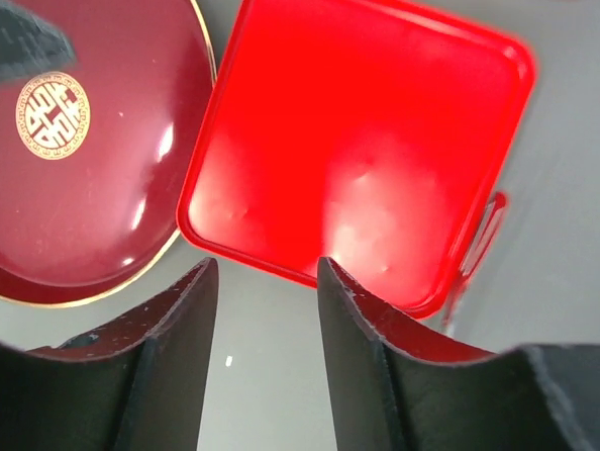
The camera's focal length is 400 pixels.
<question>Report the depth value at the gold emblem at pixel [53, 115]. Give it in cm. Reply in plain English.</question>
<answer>The camera depth at the gold emblem at pixel [53, 115] is 31.8 cm.</answer>
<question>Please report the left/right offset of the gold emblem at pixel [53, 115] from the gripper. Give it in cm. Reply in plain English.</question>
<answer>The left/right displacement of the gold emblem at pixel [53, 115] relative to the tool tip is 17.7 cm left.</answer>
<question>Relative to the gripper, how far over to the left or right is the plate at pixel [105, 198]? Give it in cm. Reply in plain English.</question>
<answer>For the fingers to line up with the plate at pixel [105, 198], the hand should shift 13.2 cm left.</answer>
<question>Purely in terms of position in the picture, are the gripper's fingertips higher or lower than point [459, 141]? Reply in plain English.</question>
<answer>The gripper's fingertips are lower in the picture.</answer>
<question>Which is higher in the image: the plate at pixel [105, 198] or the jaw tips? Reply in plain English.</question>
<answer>In the image, the plate at pixel [105, 198] appears higher than the jaw tips.</answer>
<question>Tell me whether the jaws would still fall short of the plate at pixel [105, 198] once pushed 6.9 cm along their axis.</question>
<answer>Yes.</answer>
